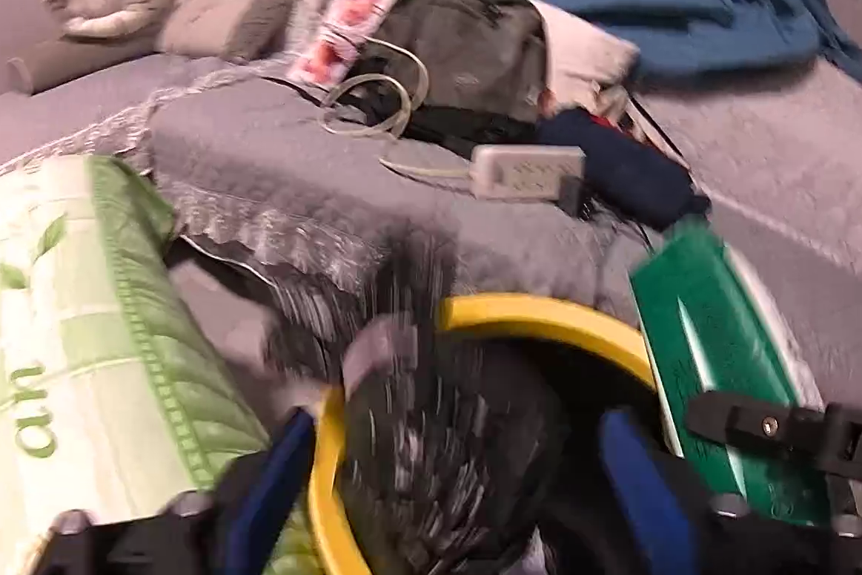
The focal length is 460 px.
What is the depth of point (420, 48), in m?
0.851
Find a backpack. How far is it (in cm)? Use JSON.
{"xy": [476, 37], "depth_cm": 83.6}
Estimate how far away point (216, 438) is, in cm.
19.2
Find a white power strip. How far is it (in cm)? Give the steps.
Pixel: (501, 171)
Edges: (526, 200), (528, 145)
Size in the image = sqrt((528 - 526)**2 + (200 - 145)**2) = 55 px
Physical size ~ 8.3 cm
Distance = focal length * physical size / size in the image = 460 * 8.3 / 55 = 69.4 cm
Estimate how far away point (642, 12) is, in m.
0.904
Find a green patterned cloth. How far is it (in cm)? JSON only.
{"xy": [98, 392], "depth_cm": 16.6}
